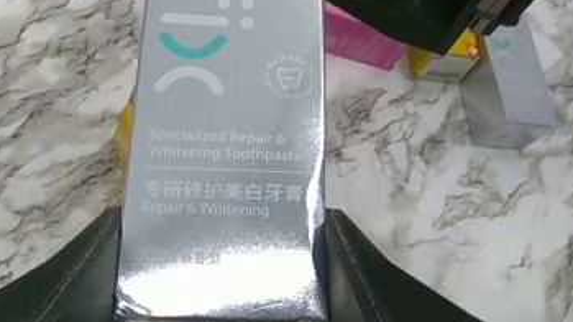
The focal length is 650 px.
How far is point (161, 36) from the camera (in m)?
0.149
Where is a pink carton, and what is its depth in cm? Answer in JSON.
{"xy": [352, 40], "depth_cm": 42.8}
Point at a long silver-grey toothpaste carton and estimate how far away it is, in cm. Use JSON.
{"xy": [220, 219], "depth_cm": 13.1}
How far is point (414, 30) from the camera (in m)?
0.224
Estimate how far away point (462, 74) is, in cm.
45.7
